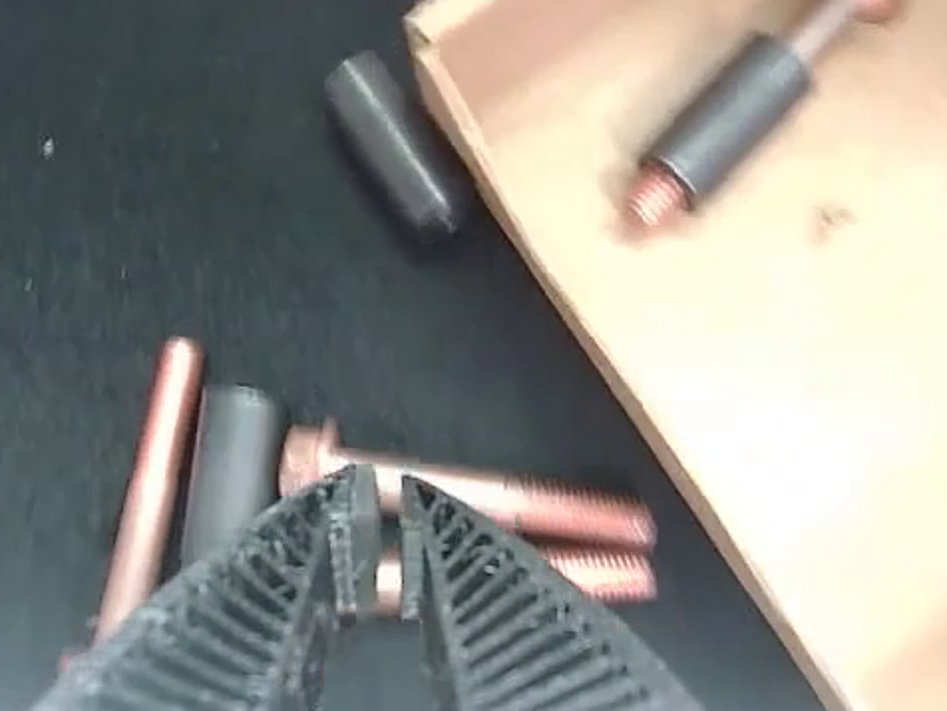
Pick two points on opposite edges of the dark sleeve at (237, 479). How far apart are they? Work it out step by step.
Actual span ~ 1.7 cm
Opposite edges: (192, 472), (274, 485)
Span in pixels = sqrt((274 - 192)**2 + (485 - 472)**2) = 83 px
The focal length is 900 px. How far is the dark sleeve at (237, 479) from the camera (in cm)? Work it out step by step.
Depth = focal length * actual span / span in pixels = 900 * 1.7 / 83 = 18.4 cm
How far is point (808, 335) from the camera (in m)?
0.19
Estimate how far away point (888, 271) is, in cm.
19.0
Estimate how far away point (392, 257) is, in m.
0.21
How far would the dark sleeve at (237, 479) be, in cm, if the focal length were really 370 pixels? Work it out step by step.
Depth = focal length * actual span / span in pixels = 370 * 1.7 / 83 = 7.6 cm
